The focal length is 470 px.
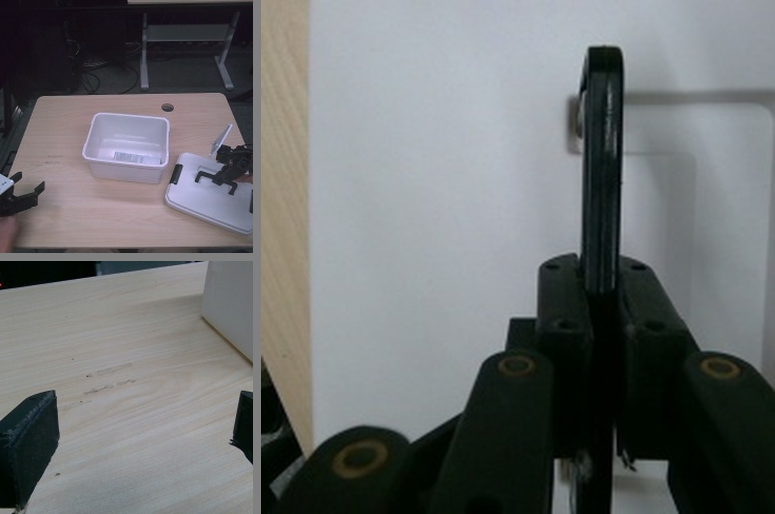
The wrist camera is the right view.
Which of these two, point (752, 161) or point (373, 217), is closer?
point (752, 161)

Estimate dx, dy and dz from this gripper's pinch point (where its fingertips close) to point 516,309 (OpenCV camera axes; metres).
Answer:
(-0.016, 0.014, 0.070)

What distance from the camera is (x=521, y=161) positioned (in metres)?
0.178

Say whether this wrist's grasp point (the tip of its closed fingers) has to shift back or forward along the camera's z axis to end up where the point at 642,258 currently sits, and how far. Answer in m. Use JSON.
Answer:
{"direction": "forward", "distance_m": 0.060}

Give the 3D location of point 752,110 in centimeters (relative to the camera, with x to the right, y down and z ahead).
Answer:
(8.4, -5.2, 16.0)

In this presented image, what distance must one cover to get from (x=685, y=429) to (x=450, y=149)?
0.468 feet

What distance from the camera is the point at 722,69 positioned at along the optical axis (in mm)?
161

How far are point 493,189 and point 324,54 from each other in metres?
0.088

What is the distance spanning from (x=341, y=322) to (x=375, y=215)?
47 mm

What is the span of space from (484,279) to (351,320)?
0.059 metres

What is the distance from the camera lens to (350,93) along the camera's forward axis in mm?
189

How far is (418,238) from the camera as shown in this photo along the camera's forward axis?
0.187 meters

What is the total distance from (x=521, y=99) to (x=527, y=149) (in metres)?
0.019

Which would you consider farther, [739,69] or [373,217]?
[373,217]

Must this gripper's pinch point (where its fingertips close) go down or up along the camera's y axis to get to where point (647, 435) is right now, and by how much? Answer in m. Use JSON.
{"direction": "down", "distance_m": 0.023}

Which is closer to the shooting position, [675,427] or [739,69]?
[675,427]

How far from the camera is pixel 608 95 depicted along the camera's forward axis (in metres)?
0.084

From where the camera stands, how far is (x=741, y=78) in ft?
0.526

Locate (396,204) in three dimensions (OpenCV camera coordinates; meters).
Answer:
(-0.048, -0.021, 0.188)

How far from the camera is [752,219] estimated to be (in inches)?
6.41

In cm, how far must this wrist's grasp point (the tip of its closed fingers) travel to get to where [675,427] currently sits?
4.5

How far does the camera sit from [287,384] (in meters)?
0.202

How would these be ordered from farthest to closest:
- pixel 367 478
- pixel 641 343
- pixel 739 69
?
pixel 739 69 → pixel 641 343 → pixel 367 478

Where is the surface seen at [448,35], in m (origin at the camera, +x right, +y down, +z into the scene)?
(-0.027, -0.085, 0.180)

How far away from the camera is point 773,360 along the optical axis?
6.48 inches

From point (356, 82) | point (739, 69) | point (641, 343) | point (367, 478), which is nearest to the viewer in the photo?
point (367, 478)

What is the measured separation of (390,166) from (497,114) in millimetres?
47
